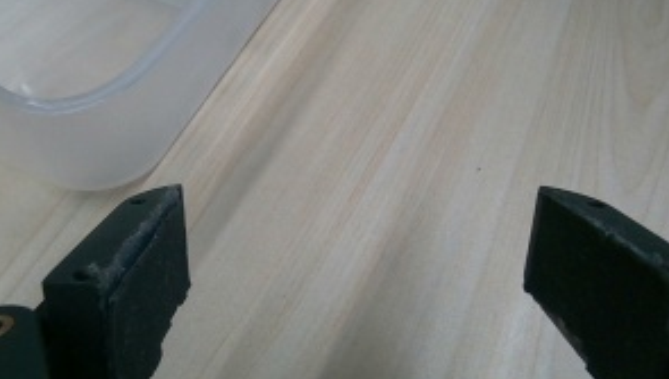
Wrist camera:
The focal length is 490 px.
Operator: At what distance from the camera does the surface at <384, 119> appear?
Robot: about 17.5 cm
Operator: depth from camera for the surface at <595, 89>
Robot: about 19.8 cm
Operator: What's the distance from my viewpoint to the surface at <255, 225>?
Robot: about 14.8 cm
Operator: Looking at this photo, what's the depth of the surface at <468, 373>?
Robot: about 13.5 cm
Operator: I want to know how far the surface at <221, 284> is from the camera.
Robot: about 13.8 cm
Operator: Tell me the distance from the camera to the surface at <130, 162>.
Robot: about 13.4 cm
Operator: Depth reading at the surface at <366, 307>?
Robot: about 14.1 cm
